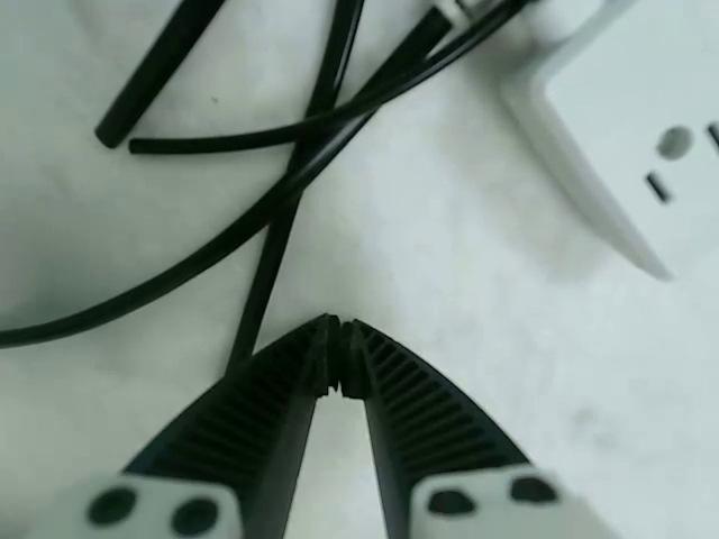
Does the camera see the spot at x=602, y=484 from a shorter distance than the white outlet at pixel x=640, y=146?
No.
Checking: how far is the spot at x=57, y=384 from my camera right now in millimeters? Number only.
137
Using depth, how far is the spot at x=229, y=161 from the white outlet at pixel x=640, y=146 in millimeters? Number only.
84
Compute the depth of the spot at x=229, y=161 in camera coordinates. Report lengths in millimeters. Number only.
117
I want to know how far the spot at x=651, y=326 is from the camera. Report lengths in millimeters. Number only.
131
